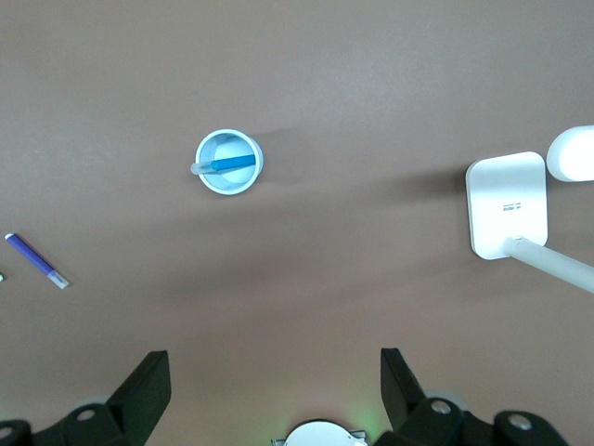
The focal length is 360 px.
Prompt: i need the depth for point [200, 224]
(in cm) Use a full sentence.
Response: The estimated depth of point [200, 224] from the camera is 62.1 cm.

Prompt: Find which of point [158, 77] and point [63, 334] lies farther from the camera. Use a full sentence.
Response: Of the two, point [158, 77] and point [63, 334], the farther is point [63, 334].

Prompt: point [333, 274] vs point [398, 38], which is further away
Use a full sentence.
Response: Of point [333, 274] and point [398, 38], the camera is farther from point [333, 274].

